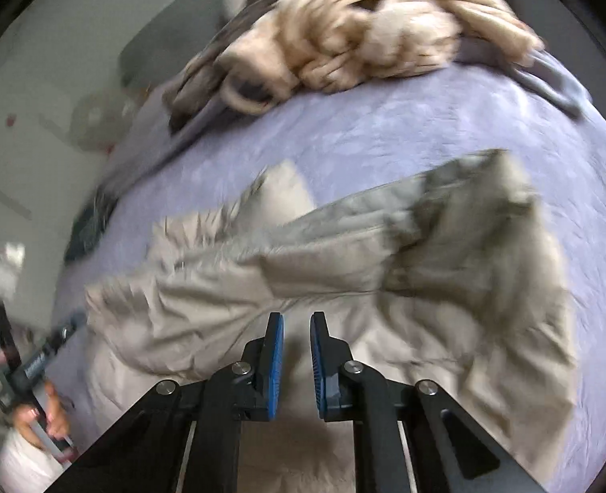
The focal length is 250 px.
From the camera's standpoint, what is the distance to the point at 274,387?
7.1cm

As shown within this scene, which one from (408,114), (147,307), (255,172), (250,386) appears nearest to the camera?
(250,386)

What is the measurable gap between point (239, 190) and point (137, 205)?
0.357 m

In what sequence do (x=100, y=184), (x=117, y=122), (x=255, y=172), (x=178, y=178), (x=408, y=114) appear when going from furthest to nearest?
(x=117, y=122) → (x=100, y=184) → (x=178, y=178) → (x=255, y=172) → (x=408, y=114)

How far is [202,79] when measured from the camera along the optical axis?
345 millimetres

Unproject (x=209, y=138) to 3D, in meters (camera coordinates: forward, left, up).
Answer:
(0.464, 0.196, 0.231)

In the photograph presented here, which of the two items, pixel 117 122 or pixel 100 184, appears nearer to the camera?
pixel 100 184

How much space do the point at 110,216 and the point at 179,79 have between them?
47.2cm

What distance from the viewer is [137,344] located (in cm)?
16.9

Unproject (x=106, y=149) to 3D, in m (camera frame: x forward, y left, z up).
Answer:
(1.490, 1.662, 0.859)

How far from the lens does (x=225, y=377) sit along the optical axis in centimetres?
6.9

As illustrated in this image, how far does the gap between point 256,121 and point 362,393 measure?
0.456 meters

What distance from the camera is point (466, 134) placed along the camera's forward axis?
209 millimetres

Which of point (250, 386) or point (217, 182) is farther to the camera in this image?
point (217, 182)

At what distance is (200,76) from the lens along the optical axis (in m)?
0.342

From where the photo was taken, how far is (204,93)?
0.368m

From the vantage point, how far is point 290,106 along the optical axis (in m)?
0.389

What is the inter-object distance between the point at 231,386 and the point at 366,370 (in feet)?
0.146

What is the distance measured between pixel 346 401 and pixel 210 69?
0.487 meters

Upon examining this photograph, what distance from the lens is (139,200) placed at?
0.508 m

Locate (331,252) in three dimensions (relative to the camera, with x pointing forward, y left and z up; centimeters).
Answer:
(14.8, -1.7, -0.4)

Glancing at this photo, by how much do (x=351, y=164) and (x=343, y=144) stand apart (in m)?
0.038

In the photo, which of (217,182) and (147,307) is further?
(217,182)
